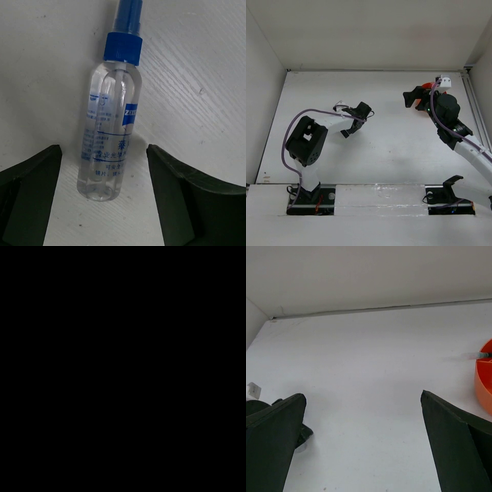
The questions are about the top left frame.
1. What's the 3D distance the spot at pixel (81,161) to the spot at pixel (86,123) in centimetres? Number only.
3.2
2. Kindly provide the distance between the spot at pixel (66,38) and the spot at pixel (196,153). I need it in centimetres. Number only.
12.9
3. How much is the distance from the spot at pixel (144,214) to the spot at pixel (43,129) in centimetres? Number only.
10.8
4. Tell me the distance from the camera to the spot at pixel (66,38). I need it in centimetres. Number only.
12.9
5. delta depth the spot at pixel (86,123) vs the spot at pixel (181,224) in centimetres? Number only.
5.0
